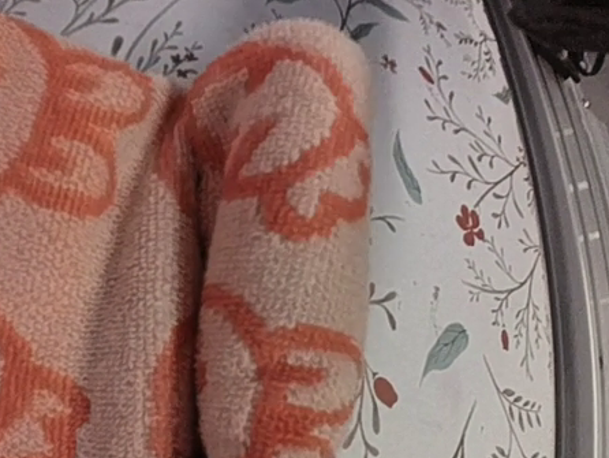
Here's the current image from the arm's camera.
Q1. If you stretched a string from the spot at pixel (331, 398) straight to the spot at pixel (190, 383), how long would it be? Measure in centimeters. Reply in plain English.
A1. About 2.7 cm apart.

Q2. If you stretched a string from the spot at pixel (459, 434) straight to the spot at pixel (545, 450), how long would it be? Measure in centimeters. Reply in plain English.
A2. About 6.1 cm apart.

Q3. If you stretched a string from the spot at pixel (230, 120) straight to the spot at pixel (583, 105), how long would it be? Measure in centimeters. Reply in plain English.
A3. About 38.3 cm apart.

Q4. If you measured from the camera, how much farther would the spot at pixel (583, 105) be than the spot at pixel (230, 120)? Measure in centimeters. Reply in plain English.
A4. That's about 26.3 cm.

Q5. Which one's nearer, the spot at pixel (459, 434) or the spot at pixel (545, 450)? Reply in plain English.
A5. The closer one is the spot at pixel (459, 434).

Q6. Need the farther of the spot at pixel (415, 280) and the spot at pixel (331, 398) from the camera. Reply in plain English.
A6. The spot at pixel (415, 280), it's more distant.

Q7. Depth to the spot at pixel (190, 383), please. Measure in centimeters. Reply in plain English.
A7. The camera is 8.2 cm from the spot at pixel (190, 383).

